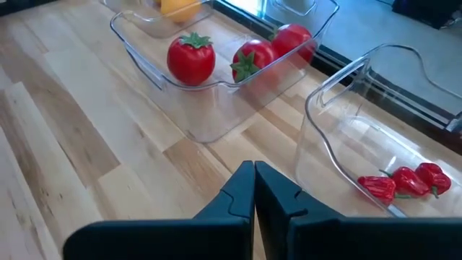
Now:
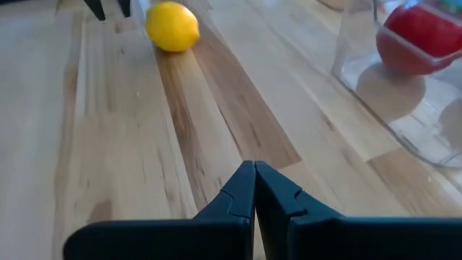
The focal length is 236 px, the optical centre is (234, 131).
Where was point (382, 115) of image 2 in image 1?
[176, 117]
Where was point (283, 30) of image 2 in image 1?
[112, 62]
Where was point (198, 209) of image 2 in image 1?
[46, 221]
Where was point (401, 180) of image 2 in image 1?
[182, 158]
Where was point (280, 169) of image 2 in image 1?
[105, 175]
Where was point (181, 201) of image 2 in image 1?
[31, 220]
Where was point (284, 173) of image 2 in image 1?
[107, 177]
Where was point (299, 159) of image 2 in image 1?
[119, 164]
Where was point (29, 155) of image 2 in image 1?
out of view
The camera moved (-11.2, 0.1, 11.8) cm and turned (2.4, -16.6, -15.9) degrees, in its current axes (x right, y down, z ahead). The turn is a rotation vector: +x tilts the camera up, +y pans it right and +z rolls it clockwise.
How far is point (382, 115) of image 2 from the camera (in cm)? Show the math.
Match in image 1: (176, 117)
Lens distortion: small
Without the rotation = (176, 117) rotated by (-2.4, 16.6, 15.9) degrees = (249, 121)
Shift in x = 249 - 382 = -133 px
Pixels from centre = 249 - 234 = 15 px
Depth = (focal length · move right - pixels from centre · move ahead) / shift = (236 · (-11.2) - 15 · 11.8) / (-133) = (-2643.2 - 177) / (-133) = -2820.2 / (-133) = 21.2 cm
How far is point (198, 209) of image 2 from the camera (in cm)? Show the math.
Match in image 1: (46, 221)
Lens distortion: small
Without the rotation = (46, 221) rotated by (-2.4, 16.6, 15.9) degrees = (122, 178)
Shift in x = 122 - 198 = -76 px
Pixels from centre = 122 - 234 = -112 px
Depth = (focal length · move right - pixels from centre · move ahead) / shift = (236 · (-11.2) - (-112) · 11.8) / (-76) = (-2643.2 - (-1321.6)) / (-76) = -1321.6 / (-76) = 17.4 cm
